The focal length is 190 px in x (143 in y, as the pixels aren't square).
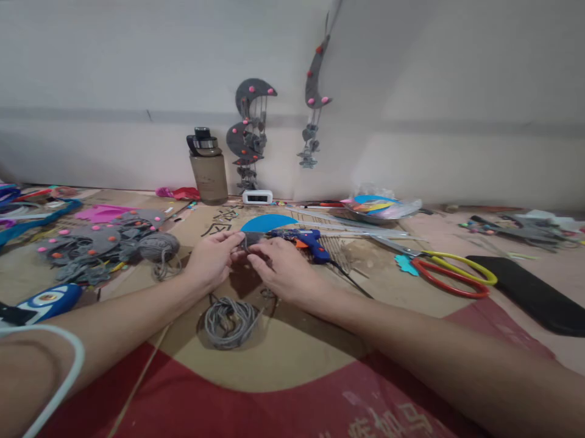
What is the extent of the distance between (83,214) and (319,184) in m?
0.610

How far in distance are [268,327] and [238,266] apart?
0.388 feet

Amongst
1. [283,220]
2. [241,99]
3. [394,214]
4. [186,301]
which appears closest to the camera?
[186,301]

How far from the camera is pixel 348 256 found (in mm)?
388

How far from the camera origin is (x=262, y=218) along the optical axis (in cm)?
32.0

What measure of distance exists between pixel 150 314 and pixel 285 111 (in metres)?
0.522

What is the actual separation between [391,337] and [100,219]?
593 mm

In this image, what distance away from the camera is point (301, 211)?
531mm

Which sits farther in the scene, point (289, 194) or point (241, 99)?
point (289, 194)

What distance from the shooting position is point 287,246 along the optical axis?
0.283 m

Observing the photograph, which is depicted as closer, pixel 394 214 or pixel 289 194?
pixel 394 214

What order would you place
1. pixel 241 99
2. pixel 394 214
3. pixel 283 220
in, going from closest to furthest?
pixel 283 220, pixel 241 99, pixel 394 214

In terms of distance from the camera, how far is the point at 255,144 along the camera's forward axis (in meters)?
0.417

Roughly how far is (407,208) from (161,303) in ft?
1.701

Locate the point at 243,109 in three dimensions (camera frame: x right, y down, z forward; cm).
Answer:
(-10.4, -30.6, 38.9)

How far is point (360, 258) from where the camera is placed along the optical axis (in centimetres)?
38.6

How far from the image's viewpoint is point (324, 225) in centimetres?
48.0

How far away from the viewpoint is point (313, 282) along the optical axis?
0.790 ft

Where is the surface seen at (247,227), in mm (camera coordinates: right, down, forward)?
(-76, 19, 314)

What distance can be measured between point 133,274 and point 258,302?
21.3 centimetres

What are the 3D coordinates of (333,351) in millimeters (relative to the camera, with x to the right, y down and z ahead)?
(44, 195, 226)

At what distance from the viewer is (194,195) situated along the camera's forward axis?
53.7 centimetres

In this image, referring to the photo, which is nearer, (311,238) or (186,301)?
(186,301)
